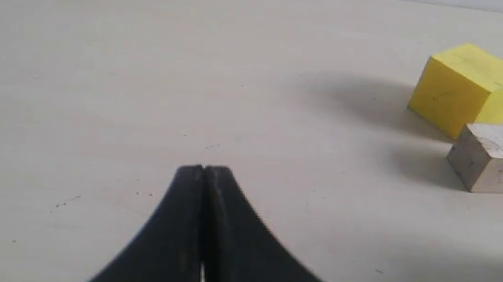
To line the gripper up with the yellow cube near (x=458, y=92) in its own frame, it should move 21.8 centimeters to the right and 8.0 centimeters down.
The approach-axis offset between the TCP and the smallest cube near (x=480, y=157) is 20.8 centimeters.
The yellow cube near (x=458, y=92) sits 35.4 centimeters from the gripper's fingertips.
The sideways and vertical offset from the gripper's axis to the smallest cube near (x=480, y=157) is 20.9 centimeters to the right and 10.9 centimeters down.
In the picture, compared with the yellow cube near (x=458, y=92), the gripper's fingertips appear lower.
